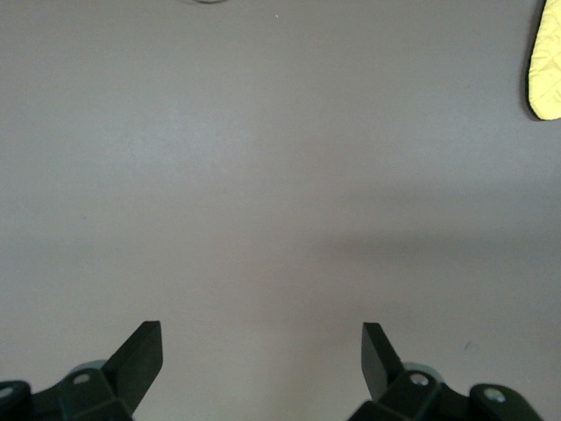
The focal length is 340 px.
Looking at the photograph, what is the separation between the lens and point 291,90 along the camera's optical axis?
57.3 cm

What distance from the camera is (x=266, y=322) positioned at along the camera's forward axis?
0.635m

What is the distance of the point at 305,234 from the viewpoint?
0.608 m

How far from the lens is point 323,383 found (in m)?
0.652

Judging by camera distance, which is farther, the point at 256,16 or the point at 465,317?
the point at 465,317

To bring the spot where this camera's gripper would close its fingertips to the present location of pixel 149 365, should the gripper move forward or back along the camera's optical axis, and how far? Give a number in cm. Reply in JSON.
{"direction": "back", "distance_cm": 2.6}

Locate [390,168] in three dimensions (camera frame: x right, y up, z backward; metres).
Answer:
(0.186, 0.079, -0.589)

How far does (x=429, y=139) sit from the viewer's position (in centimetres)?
58.1

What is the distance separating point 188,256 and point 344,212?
0.294m

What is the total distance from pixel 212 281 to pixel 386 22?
1.760ft

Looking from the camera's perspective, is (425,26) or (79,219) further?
(79,219)

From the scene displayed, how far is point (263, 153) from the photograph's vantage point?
0.589 metres

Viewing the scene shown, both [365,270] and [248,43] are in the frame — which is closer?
[248,43]

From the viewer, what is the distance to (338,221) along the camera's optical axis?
23.75 inches

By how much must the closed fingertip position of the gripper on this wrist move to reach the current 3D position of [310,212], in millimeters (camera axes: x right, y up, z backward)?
(59, 65, -437)

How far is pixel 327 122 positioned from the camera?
0.579m

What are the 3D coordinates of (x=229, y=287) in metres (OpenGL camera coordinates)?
(-0.100, -0.134, -0.627)

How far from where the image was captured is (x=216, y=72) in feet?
1.877

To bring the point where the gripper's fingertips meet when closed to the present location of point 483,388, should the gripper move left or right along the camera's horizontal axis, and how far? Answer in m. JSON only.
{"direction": "right", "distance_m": 0.068}

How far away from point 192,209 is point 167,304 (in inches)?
7.44

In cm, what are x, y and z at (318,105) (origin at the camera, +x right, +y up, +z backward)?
(6.0, 18.4, -57.6)

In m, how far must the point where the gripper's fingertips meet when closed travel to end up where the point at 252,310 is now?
0.484

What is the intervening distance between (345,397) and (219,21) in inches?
28.34

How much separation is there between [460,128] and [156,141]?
0.525m

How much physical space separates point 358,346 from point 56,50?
0.749m
